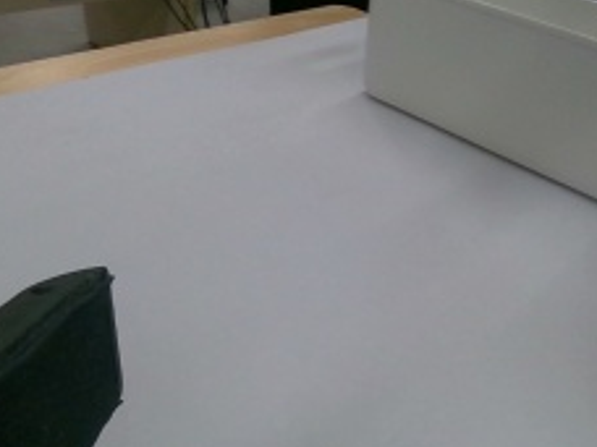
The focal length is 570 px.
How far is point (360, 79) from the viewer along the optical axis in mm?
480

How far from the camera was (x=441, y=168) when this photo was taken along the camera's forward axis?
372 mm

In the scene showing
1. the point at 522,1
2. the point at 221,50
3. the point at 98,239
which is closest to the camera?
the point at 98,239

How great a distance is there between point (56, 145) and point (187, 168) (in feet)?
0.271

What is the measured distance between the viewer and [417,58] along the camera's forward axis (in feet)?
1.315

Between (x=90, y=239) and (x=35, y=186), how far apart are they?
0.058 m

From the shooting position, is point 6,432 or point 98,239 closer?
point 6,432

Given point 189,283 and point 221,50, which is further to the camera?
point 221,50

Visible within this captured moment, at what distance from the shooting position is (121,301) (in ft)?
0.828

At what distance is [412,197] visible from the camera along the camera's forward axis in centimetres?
34.1

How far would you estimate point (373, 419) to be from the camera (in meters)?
0.212

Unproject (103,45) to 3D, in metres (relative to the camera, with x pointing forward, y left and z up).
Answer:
(1.998, 0.658, 0.602)

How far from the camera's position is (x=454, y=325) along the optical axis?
0.257m

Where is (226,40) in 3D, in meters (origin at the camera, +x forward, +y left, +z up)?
(0.581, 0.071, 0.182)

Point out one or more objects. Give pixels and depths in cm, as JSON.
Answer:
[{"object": "white bin", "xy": [572, 111], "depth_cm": 33.9}]

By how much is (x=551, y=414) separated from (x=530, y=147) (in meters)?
0.202

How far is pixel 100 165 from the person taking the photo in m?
0.340

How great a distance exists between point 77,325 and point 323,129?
33.4 centimetres
